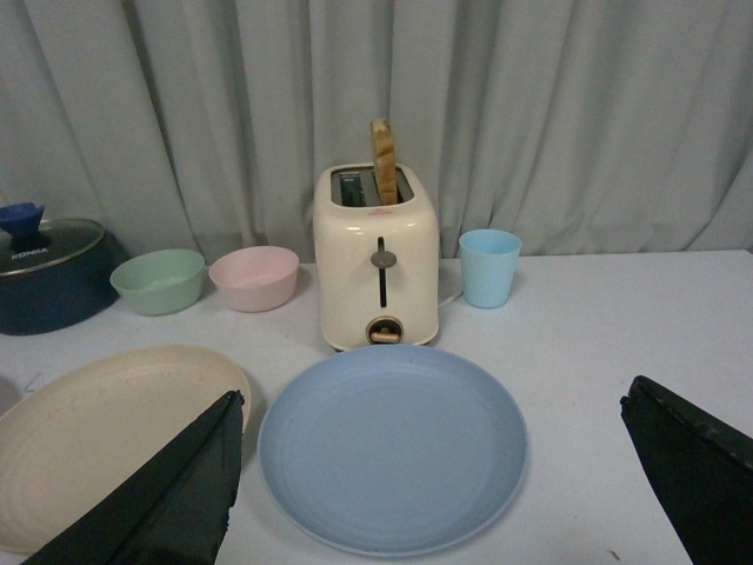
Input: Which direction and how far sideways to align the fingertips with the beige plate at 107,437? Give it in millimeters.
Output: 256 millimeters left
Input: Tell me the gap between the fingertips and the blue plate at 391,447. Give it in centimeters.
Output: 32.8 centimeters
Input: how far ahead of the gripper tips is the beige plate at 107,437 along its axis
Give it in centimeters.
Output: 22.4 centimeters
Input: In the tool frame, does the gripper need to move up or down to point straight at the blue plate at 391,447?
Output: down
